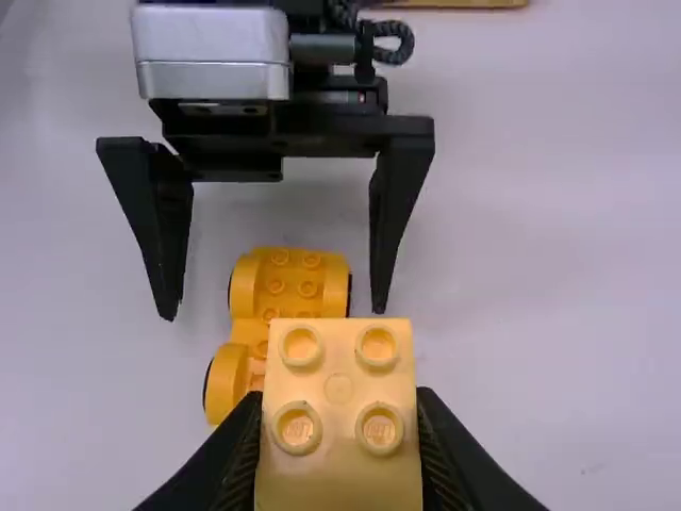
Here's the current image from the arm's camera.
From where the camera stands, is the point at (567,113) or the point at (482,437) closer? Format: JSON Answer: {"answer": "point at (482,437)"}
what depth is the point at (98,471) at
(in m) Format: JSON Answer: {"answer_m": 0.180}
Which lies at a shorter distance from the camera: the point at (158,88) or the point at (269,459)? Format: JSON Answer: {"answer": "point at (269,459)"}
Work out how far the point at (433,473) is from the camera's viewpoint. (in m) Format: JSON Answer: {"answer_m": 0.077}
